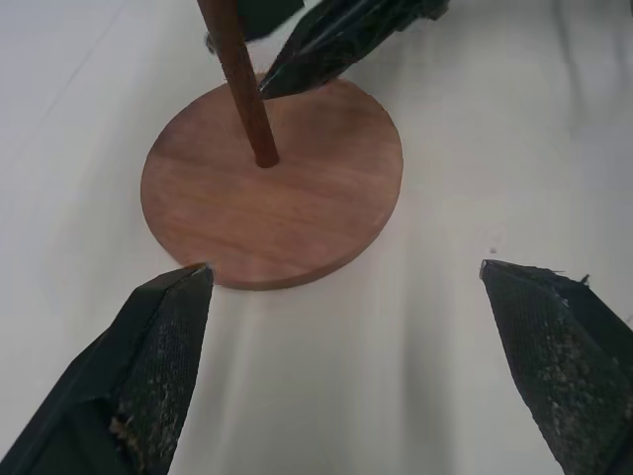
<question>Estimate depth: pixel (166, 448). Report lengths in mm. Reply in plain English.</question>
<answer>Depth: 71 mm.</answer>
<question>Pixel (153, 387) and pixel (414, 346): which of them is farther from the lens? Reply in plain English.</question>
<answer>Pixel (414, 346) is farther.</answer>
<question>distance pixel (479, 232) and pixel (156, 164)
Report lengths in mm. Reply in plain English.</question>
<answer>It comes to 176 mm.</answer>
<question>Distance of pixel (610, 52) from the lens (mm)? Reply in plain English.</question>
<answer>Depth: 231 mm.</answer>
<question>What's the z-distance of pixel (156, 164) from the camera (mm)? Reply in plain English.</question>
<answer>Approximately 221 mm.</answer>
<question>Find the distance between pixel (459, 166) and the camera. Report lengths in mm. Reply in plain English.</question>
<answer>207 mm, roughly.</answer>
